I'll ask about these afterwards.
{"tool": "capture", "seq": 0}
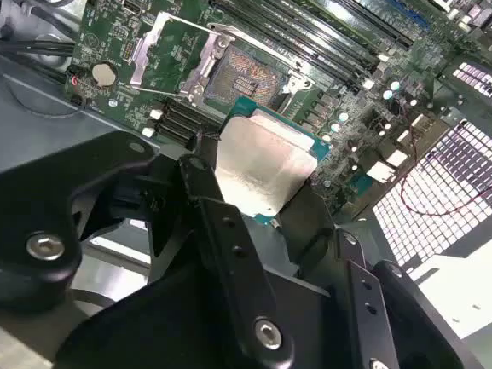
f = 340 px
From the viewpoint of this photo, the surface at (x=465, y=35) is 8.6 inches away.
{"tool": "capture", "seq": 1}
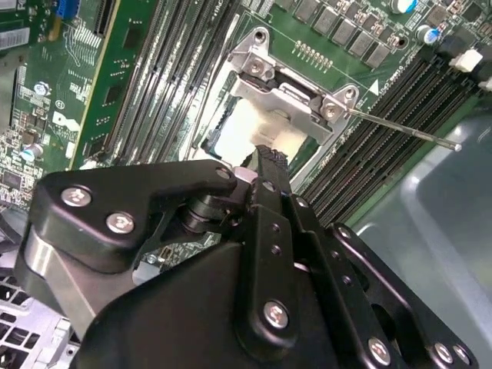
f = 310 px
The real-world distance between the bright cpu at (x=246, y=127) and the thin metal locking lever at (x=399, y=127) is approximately 3.3 inches.
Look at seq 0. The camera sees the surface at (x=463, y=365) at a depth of 3.3 inches.
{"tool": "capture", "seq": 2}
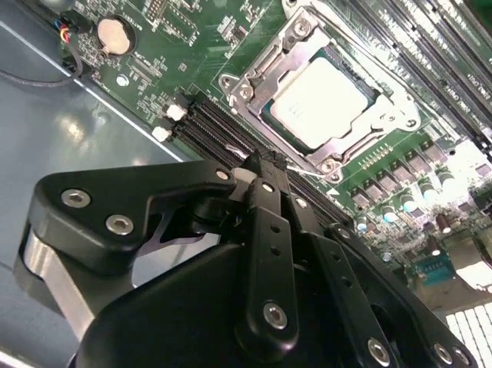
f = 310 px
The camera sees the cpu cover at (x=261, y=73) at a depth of 6.7 inches.
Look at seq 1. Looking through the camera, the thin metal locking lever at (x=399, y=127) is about 6.6 inches away.
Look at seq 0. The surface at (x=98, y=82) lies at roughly 11.6 inches from the camera.
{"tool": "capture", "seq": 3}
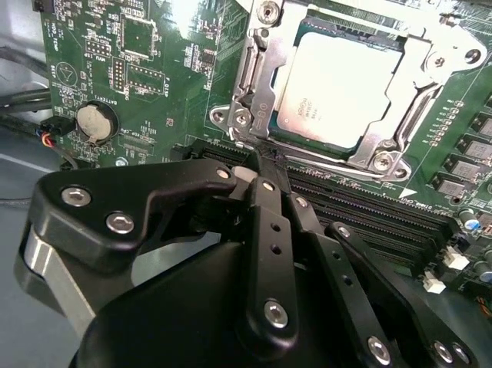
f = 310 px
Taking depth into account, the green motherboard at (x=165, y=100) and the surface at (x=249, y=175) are 2.5 inches apart.
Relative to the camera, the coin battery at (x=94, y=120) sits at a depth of 6.4 inches.
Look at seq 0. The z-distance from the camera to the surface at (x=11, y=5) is 10.9 inches.
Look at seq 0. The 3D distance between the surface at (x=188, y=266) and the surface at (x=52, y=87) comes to 12.0 inches.
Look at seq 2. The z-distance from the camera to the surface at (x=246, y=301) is 2.5 inches.
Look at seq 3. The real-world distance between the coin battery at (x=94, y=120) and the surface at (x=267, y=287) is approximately 5.5 inches.
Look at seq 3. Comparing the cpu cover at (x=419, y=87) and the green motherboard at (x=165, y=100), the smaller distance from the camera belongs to the cpu cover.
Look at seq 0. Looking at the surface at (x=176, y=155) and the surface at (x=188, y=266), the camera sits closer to the surface at (x=188, y=266).
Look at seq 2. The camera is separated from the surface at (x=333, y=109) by 6.7 inches.
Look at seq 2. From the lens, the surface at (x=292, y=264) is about 3.2 inches away.
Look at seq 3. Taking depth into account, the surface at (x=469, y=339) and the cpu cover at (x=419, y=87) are 5.2 inches apart.
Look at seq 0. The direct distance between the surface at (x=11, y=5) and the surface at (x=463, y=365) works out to 14.7 inches.
